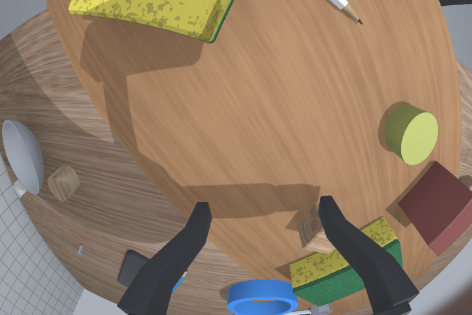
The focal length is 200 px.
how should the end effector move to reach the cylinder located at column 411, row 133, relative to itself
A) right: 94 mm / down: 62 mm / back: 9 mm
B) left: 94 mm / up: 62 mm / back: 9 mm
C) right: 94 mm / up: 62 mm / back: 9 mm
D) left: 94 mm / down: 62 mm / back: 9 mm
C
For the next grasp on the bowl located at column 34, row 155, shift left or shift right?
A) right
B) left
B
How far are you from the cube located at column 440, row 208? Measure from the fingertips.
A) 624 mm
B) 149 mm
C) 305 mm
B
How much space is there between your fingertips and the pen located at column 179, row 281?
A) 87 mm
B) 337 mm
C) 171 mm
C
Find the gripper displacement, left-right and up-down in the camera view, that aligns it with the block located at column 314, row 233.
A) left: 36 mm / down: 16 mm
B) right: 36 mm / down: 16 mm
B
